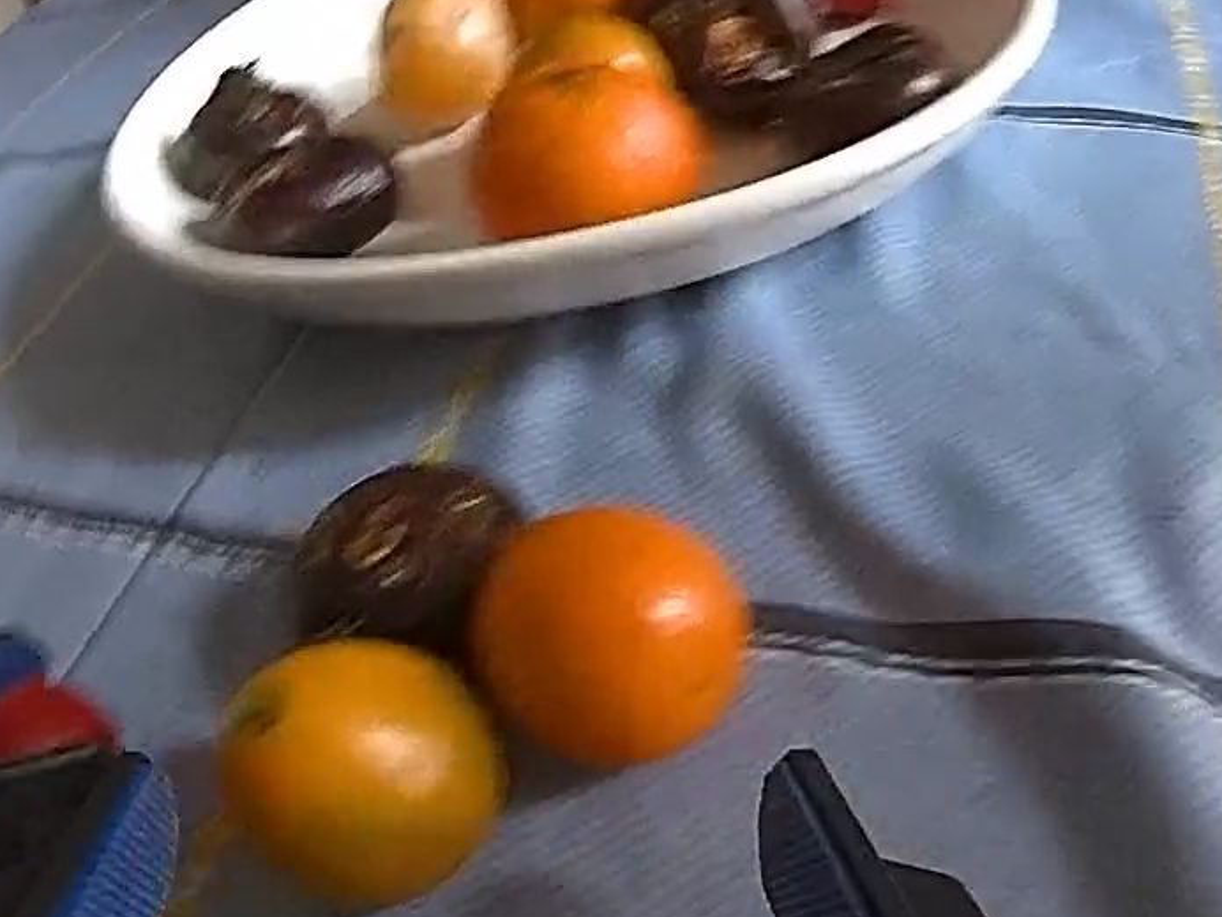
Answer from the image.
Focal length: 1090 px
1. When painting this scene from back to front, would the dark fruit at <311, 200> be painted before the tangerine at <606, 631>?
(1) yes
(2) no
1
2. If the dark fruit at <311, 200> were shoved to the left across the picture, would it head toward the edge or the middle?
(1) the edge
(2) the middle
1
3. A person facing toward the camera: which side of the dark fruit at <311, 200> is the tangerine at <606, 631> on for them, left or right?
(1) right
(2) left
2
